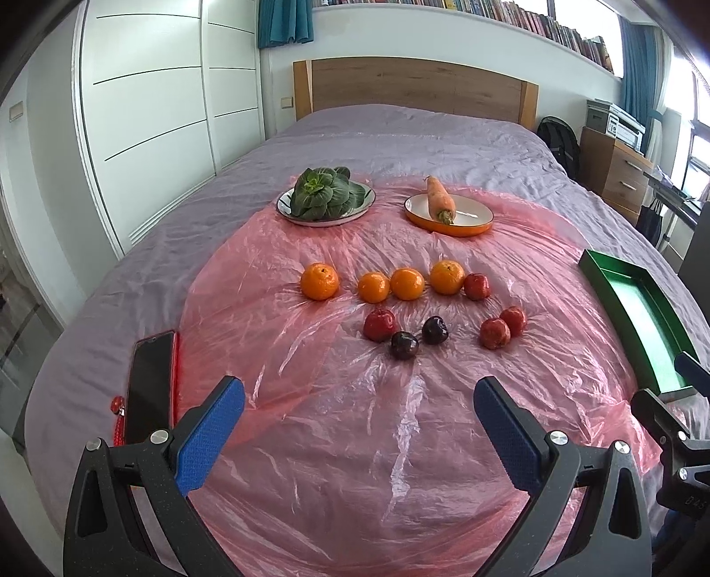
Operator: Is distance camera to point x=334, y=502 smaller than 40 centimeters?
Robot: Yes
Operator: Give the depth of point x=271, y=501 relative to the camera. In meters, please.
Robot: 0.156 meters
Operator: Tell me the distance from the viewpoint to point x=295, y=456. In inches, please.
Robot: 7.3 inches
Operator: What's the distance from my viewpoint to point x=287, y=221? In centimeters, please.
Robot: 45.6 centimeters
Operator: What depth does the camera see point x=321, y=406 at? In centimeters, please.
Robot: 21.8 centimeters
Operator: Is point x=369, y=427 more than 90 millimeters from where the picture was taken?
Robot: Yes
